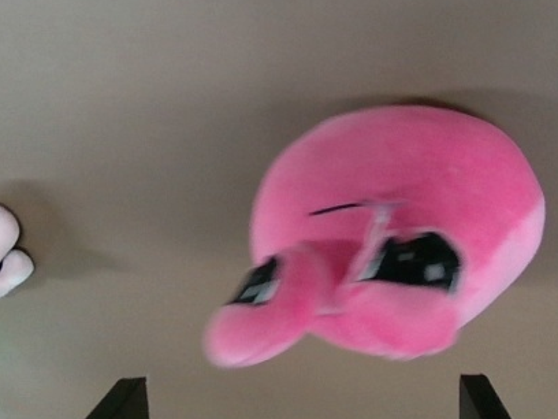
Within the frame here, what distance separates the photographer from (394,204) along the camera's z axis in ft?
0.834

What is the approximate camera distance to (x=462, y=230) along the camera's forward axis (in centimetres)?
24.9

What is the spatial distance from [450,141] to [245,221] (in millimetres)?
232

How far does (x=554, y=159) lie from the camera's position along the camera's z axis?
339 millimetres

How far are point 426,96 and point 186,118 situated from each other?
0.196 meters

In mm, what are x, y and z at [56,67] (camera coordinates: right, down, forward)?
(-187, -120, 466)

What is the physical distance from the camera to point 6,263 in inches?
23.15

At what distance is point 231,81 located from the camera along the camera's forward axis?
408mm

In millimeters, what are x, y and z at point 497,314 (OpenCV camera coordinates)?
(178, 86, 418)

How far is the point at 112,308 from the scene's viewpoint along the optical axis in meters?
0.608

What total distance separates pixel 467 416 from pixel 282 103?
298mm

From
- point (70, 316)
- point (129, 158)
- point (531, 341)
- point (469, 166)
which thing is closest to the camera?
point (469, 166)

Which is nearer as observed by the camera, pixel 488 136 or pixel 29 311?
pixel 488 136

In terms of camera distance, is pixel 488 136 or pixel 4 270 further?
pixel 4 270

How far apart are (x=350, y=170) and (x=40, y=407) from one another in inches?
27.39

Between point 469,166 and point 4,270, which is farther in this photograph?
point 4,270

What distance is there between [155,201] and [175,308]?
129mm

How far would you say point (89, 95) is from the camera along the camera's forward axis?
18.41 inches

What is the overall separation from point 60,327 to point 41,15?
37.5 cm

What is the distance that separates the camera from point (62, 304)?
638 millimetres

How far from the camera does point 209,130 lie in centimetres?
43.8

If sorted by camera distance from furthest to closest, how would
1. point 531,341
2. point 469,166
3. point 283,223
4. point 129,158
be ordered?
point 129,158 > point 531,341 > point 283,223 > point 469,166

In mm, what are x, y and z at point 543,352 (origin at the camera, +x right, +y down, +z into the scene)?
(220, 119, 420)
